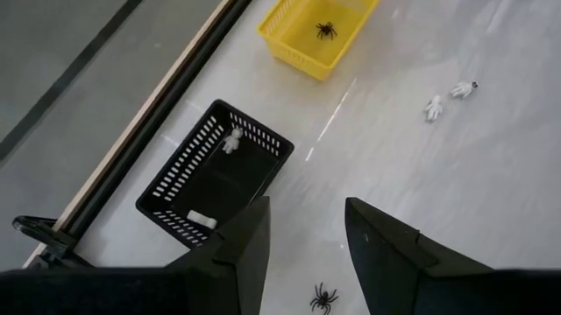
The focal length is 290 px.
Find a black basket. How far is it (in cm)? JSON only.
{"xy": [209, 182], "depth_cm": 36.5}
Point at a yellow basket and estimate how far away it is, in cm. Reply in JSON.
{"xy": [287, 30], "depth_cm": 41.5}
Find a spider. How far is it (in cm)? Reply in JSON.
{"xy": [322, 301], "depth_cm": 32.6}
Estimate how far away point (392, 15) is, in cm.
42.5
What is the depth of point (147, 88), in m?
1.412
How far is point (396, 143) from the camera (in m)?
0.372
